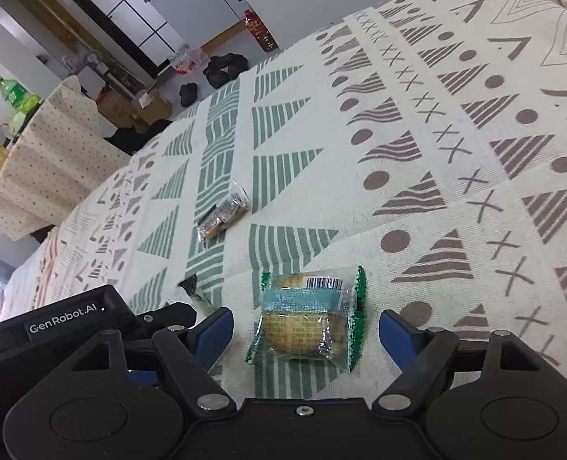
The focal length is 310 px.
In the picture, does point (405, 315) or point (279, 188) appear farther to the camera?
point (279, 188)

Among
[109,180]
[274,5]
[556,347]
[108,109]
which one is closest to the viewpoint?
[556,347]

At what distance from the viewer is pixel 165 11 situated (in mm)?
1838

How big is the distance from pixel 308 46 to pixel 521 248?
0.347 metres

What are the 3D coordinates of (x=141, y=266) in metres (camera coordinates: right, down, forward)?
(-0.157, 0.039, 0.315)

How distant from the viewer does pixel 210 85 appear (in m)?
1.698

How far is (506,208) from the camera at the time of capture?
0.138 m

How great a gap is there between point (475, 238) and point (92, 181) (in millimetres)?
919

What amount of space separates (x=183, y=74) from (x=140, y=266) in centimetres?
229.5

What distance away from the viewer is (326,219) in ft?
0.672

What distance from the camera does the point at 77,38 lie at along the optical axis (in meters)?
2.067

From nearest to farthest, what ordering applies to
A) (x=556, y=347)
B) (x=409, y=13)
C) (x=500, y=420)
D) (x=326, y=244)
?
(x=500, y=420) < (x=556, y=347) < (x=326, y=244) < (x=409, y=13)

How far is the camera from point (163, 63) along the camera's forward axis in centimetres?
267.3

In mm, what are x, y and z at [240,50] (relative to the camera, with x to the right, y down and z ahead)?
(-304, -1187, 1785)

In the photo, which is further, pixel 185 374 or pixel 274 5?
pixel 274 5

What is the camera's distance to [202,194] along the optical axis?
314mm

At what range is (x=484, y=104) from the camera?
0.171 meters

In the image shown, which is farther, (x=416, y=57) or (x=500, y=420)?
(x=416, y=57)

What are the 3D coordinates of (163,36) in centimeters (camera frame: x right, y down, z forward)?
(-118.8, -187.9, 240.2)

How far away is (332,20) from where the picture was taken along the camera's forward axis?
111.3 cm

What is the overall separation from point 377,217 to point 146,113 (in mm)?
1948

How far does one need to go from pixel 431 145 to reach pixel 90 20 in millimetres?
3377

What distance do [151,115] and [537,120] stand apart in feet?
6.557
